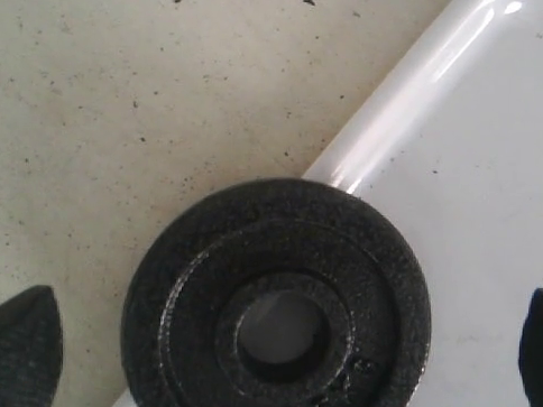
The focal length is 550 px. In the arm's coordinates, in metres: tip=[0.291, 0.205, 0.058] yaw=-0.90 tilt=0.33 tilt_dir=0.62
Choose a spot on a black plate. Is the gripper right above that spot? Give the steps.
Black plate: at (279, 331)
Spot straight below the gripper: (291, 285)
Offset right in the picture ≈ -0.003 m
Offset up in the picture ≈ -0.018 m
Picture right, in the arm's axes = (cos(yaw), sin(yaw)) = (cos(-0.90), sin(-0.90)) = (0.622, -0.783)
Picture up, in the arm's axes = (-sin(yaw), cos(yaw)) = (0.783, 0.622)
Move = offset right × picture right + offset up × picture up = -0.003 × (0.622, -0.783) + (-0.018) × (0.783, 0.622) = (-0.016, -0.009) m
Target = tip + move = (0.291, 0.205) + (-0.016, -0.009) = (0.275, 0.196) m
Length of the move = √((-0.016)² + (-0.009)²) = 0.018 m
Lined up (within 0.02 m)? 0.018 < 0.02, so yes
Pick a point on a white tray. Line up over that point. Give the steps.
White tray: at (525, 156)
Spot straight below the gripper: (291, 285)
Offset right in the picture ≈ 0.079 m
Offset up in the picture ≈ 0.039 m
Picture right, in the arm's axes = (cos(yaw), sin(yaw)) = (cos(-0.90), sin(-0.90)) = (0.622, -0.783)
Picture up, in the arm's axes = (-sin(yaw), cos(yaw)) = (0.783, 0.622)
Move = offset right × picture right + offset up × picture up = 0.079 × (0.622, -0.783) + 0.039 × (0.783, 0.622) = (0.080, -0.038) m
Target = tip + move = (0.291, 0.205) + (0.080, -0.038) = (0.371, 0.167) m
Length of the move = √(0.080² + (-0.038)²) = 0.089 m
Lined up before the move (within 0.02 m)? 0.089 ≥ 0.02, so no
